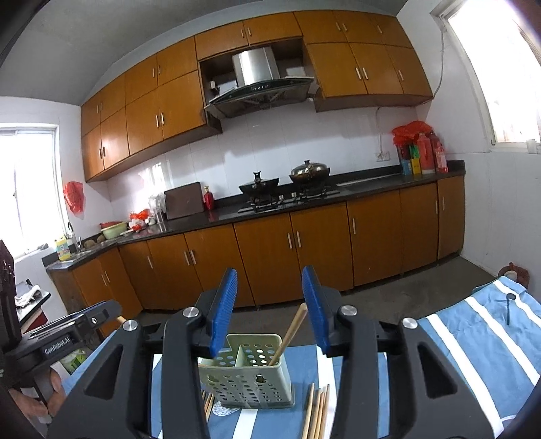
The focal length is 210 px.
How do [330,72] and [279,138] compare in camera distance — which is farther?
[279,138]

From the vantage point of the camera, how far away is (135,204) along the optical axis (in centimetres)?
195.7

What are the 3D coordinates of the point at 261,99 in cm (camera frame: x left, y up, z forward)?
(7.1, 93.1, 143.4)

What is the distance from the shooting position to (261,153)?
5.782 ft

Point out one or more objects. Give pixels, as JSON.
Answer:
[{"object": "chopstick", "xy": [291, 333]}]

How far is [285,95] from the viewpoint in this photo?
4.759 feet

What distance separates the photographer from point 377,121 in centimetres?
161.1

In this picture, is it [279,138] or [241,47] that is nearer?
[241,47]

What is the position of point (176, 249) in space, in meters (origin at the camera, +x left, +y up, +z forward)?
(0.684, -0.216, 1.403)

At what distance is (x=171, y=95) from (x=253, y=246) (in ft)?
4.54

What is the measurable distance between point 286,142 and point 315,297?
1785 mm

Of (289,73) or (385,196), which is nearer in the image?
(385,196)

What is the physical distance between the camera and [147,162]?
73.10 inches

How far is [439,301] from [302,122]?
1.77 metres

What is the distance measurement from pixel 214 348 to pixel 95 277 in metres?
1.72

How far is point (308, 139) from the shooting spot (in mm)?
1708

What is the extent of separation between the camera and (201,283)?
1.45 meters

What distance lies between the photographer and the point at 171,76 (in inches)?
51.40
